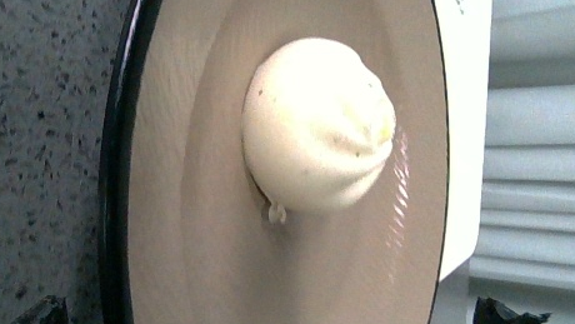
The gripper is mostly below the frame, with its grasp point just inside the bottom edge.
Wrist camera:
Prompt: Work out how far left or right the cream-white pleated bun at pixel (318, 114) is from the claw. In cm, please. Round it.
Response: Just about 2 centimetres right.

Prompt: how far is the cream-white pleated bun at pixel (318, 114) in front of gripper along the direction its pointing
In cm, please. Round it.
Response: Something like 6 centimetres.

